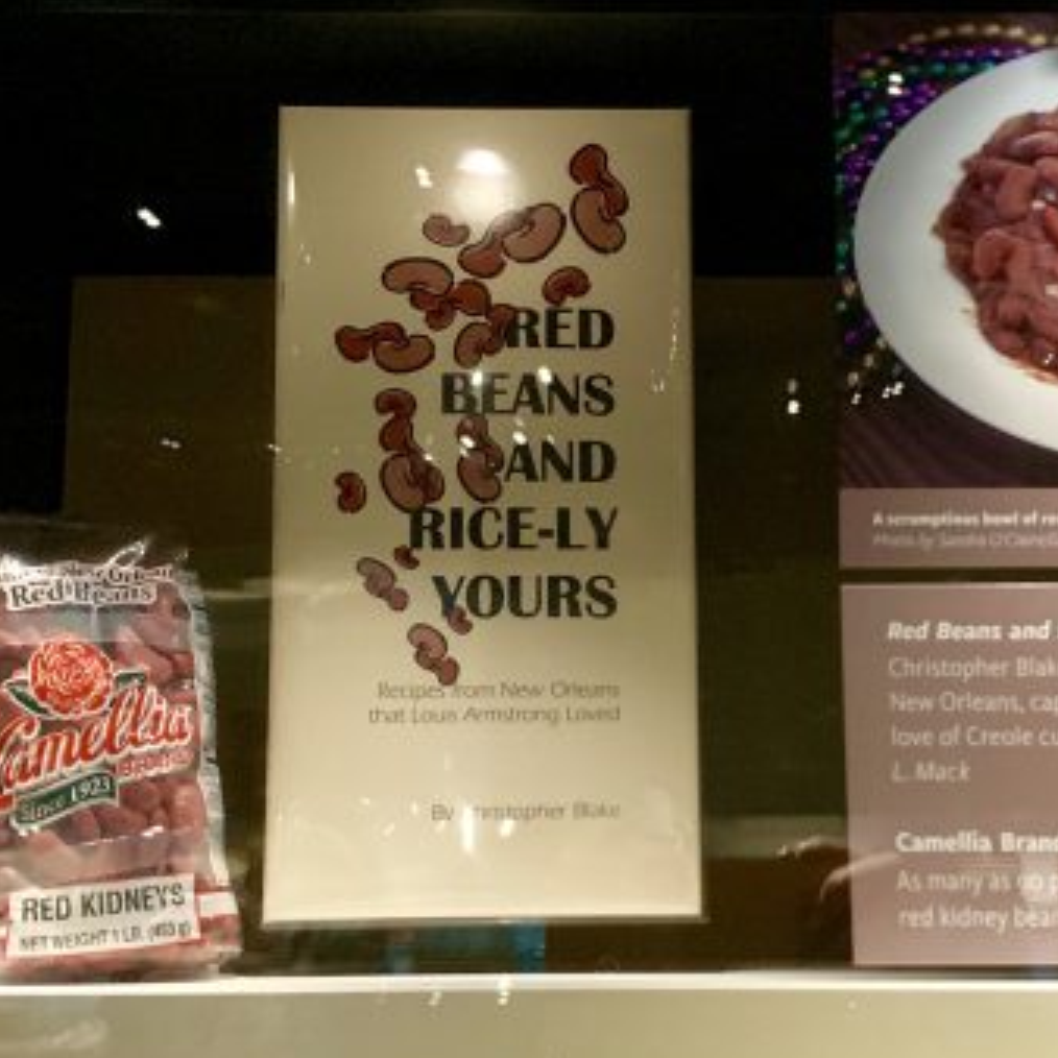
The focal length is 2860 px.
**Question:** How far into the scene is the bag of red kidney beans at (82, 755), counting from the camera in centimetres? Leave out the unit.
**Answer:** 113.4

